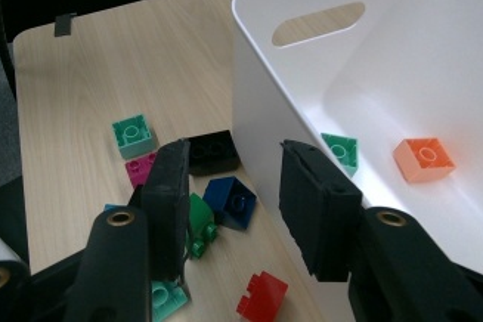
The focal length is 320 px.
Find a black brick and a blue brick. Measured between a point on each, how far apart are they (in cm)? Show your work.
Black brick: at (211, 152), depth ≈ 28.2 cm
Blue brick: at (231, 201), depth ≈ 25.5 cm
Offset in the image plane ≈ 4.1 cm
Depth offset = 28.2 - 25.5 = 2.7 cm
Distance = sqrt(offset in the image plane^2 + depth offset^2) = sqrt(4.1^2 + 2.7^2) = 4.9 cm
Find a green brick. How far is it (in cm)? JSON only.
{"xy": [200, 222], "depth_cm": 23.0}
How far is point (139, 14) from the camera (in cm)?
44.2
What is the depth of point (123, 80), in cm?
36.9
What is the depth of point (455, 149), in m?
0.269
